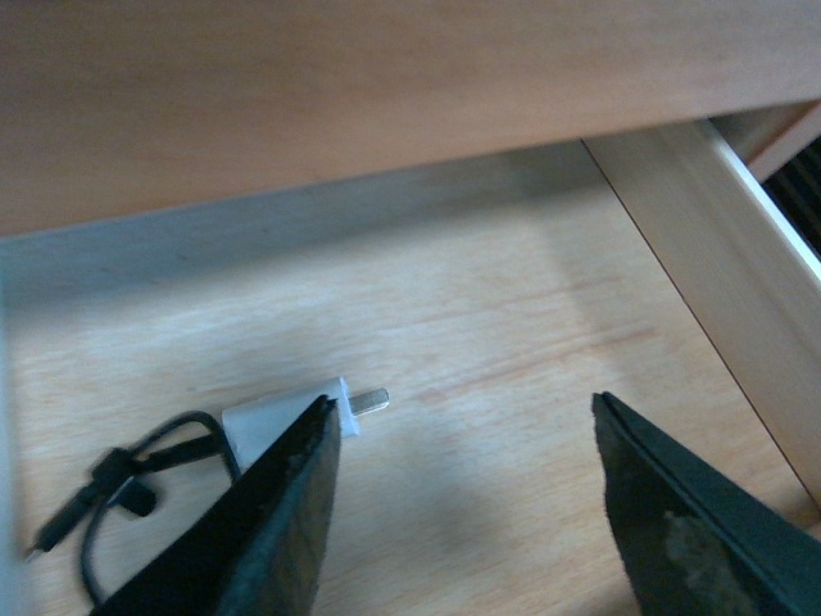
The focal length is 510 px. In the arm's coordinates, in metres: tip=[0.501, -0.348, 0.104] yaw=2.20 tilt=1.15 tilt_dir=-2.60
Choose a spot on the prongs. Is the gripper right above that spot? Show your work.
Prongs: at (372, 399)
Where the gripper would land: (359, 555)
Error right in the picture ≈ 0.000 m
Error up in the picture ≈ 0.068 m
Picture right, in the arm's axes = (cos(yaw), sin(yaw)) = (cos(2.20), sin(2.20)) = (-0.589, 0.808)
Picture up, in the arm's axes = (-sin(yaw), cos(yaw)) = (-0.808, -0.589)
Move = error right × picture right + error up × picture up = 0.000 × (-0.589, 0.808) + 0.068 × (-0.808, -0.589) = (-0.055, -0.040) m
Target = tip + move = (0.501, -0.348) + (-0.055, -0.040) = (0.446, -0.388) m
Distance to move = √((-0.055)² + (-0.040)²) = 0.068 m
Lined up (within 0.02 m)? 0.068 ≥ 0.02, so no
